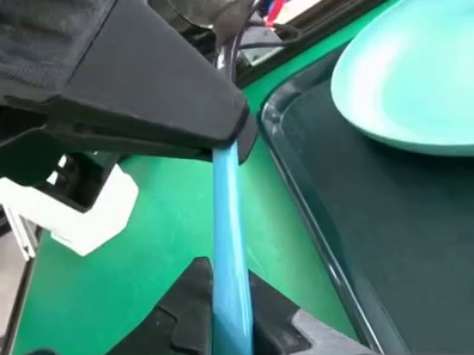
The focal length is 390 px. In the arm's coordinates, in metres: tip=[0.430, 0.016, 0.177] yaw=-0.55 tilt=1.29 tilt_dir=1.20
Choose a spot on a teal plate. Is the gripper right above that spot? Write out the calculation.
Teal plate: pixel (453, 77)
Where the gripper would land: (224, 279)
Gap right in the image ≈ 0.164 m
Gap up in the image ≈ 0.259 m
Image right, in the arm's axes = (cos(yaw), sin(yaw)) = (cos(-0.55), sin(-0.55)) = (0.853, -0.523)
Image up, in the arm's axes = (-sin(yaw), cos(yaw)) = (0.523, 0.853)
Move = gap right · image right + gap up · image up = 0.164 · (0.853, -0.523) + 0.259 · (0.523, 0.853) = (0.275, 0.135) m
New position = tip + move = (0.430, 0.016) + (0.275, 0.135) = (0.705, 0.151) m
Length of the move = √(0.275² + 0.135²) = 0.306 m
Lined up (within 0.02 m)? 0.306 ≥ 0.02, so no
